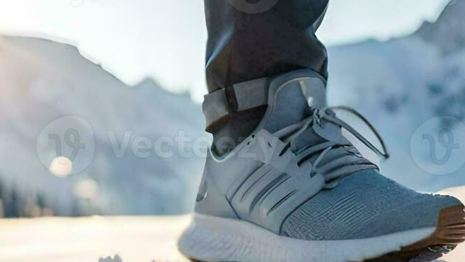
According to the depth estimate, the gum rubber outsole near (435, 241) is 25 in from the camera.
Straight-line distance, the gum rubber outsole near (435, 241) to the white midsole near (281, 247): 6 in.
